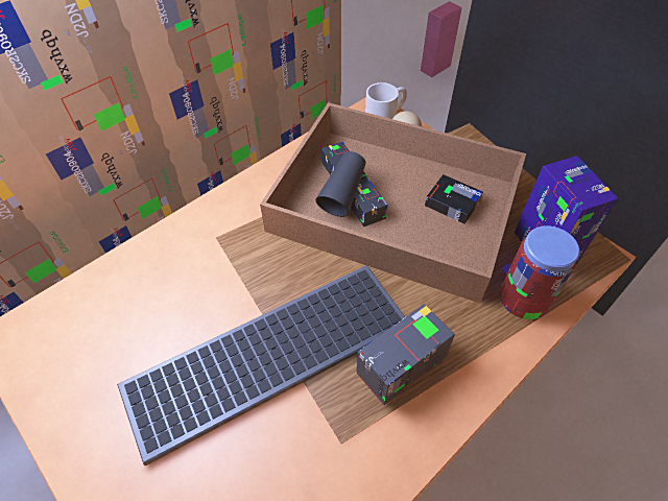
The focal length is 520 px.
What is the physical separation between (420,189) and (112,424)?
665mm

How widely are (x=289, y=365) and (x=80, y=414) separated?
12.19 inches

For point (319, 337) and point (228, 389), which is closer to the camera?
point (228, 389)

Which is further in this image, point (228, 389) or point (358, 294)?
point (358, 294)

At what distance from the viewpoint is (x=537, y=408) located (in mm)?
1376

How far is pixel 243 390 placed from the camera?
0.758 meters

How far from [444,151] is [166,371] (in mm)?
651

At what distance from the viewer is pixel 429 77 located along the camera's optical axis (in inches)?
88.49

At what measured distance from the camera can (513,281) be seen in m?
0.799

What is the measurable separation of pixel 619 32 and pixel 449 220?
0.546 m

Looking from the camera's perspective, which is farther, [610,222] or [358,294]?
[610,222]

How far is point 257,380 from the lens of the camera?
76.4cm

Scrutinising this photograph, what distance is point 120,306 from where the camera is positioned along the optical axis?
0.863 m

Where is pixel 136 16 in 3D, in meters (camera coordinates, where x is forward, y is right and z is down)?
(0.841, -0.321, -0.380)

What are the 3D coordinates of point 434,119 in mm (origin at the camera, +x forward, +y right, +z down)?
(2082, 404, -526)

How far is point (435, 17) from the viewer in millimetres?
2046

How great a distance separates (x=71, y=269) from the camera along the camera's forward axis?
1064mm
